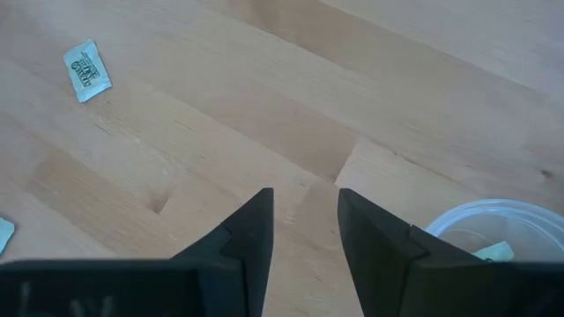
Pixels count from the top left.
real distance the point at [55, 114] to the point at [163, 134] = 11.7 centimetres
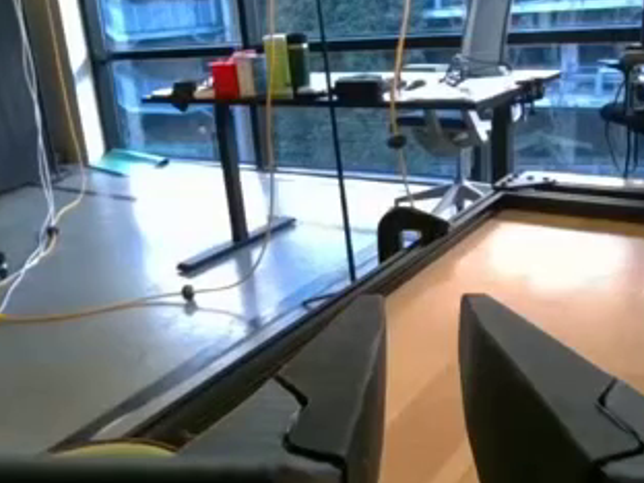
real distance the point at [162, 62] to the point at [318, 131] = 113.1 centimetres
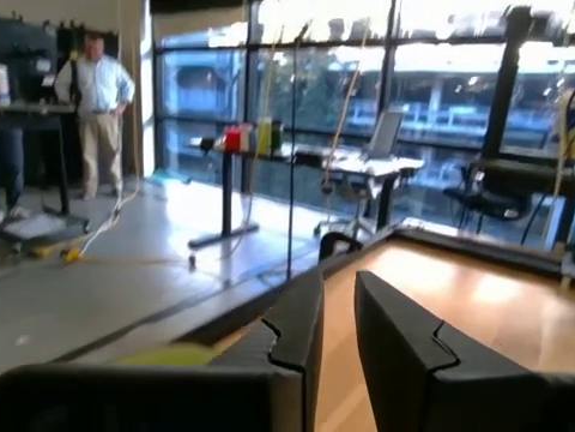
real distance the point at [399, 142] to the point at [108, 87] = 225.3 centimetres
